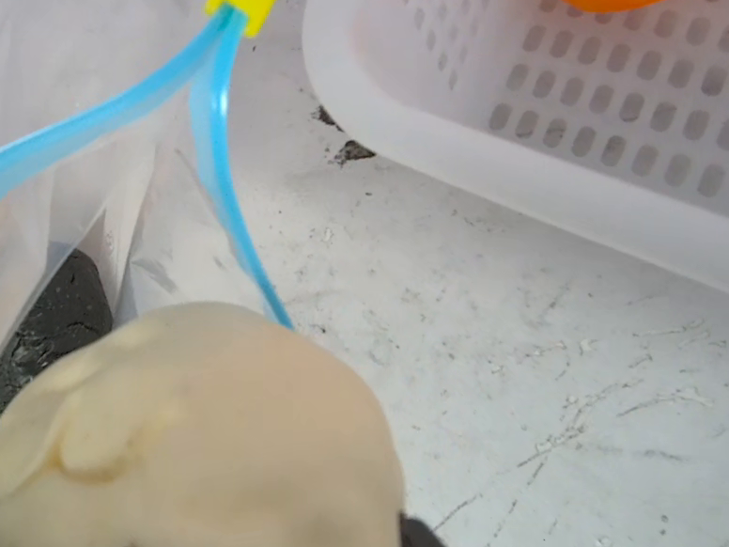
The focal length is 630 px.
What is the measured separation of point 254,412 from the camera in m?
0.082

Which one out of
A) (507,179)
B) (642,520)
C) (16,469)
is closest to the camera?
(16,469)

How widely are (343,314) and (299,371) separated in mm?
179

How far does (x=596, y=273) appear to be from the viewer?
0.261 meters

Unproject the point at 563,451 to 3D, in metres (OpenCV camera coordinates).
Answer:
(0.061, 0.054, 0.254)

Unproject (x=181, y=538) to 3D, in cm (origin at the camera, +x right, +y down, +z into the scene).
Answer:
(-2.1, 2.8, 7.2)

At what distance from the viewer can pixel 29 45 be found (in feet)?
1.006

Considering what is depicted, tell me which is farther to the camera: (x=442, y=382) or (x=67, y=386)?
(x=442, y=382)

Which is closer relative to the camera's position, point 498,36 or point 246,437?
point 246,437

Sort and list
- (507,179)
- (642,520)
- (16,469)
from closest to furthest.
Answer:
(16,469)
(507,179)
(642,520)

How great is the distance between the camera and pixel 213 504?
0.244 feet

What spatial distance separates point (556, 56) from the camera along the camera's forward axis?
26.7 cm

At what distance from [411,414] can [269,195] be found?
9.9 centimetres

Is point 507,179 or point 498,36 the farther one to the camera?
point 498,36

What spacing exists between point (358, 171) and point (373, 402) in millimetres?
189

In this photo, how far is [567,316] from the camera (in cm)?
26.0

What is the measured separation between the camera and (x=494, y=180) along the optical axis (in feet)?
0.532

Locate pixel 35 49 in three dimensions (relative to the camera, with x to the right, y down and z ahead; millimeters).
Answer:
(-177, -115, 305)

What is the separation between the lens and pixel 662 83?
0.262m

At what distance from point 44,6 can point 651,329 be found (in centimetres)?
31.0

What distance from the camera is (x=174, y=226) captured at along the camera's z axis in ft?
0.921

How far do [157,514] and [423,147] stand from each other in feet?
0.373

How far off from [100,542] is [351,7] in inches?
5.68
